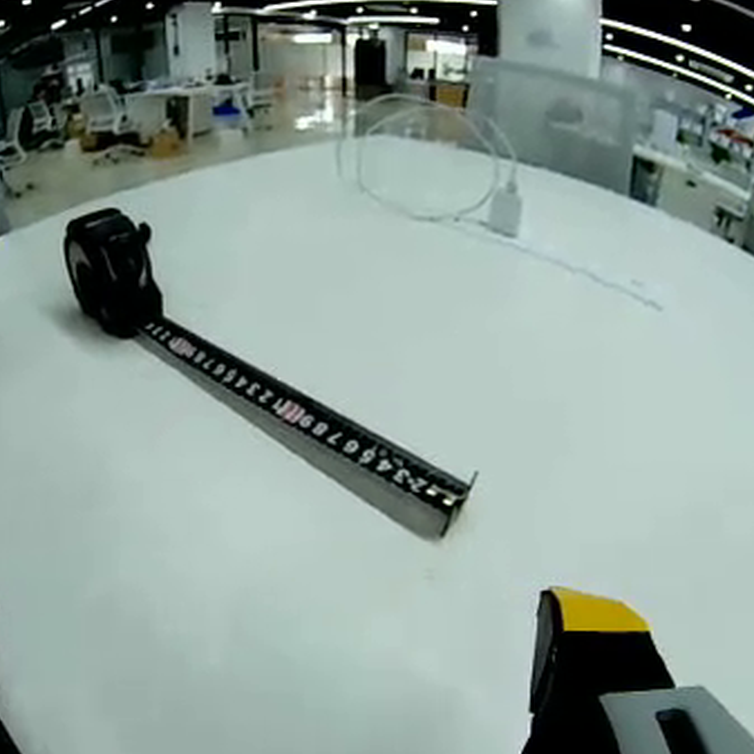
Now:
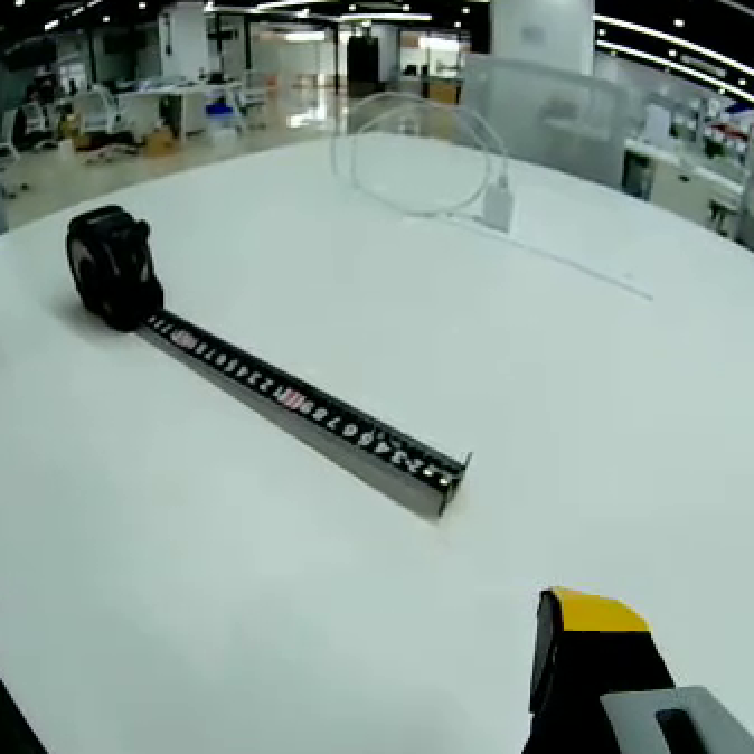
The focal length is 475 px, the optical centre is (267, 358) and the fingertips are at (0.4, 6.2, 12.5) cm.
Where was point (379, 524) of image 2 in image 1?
[379, 542]
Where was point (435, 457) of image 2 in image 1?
[438, 476]
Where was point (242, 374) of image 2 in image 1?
[241, 385]
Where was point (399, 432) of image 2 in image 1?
[402, 450]
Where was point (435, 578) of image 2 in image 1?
[437, 596]
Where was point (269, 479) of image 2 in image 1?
[266, 496]
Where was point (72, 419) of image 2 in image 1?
[67, 428]
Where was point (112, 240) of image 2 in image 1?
[110, 244]
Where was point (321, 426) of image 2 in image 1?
[320, 441]
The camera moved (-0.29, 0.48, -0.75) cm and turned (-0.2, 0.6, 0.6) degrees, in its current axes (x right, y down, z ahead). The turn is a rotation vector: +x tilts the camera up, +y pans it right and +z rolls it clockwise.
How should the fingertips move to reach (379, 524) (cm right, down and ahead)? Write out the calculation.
Same point in image 1: (379, 542)
Lens distortion: too large to triangulate
Depth ≈ 20.1 cm
Right of the camera ≈ 5.1 cm
Down from the camera ≈ 7.5 cm
From the fingertips = (right, down, depth) - fingertips = (5.1, 7.5, 20.1) - (0.4, 6.2, 12.5) = (4.7, 1.3, 7.6) cm
Between the fingers? no
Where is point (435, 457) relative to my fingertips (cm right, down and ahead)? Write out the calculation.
Same point in image 1: (438, 476)
Lens distortion: too large to triangulate
Depth ≈ 21.4 cm
Right of the camera ≈ 8.0 cm
Down from the camera ≈ 4.7 cm
From the fingertips = (right, down, depth) - fingertips = (8.0, 4.7, 21.4) - (0.4, 6.2, 12.5) = (7.6, -1.5, 8.9) cm
Between the fingers? no
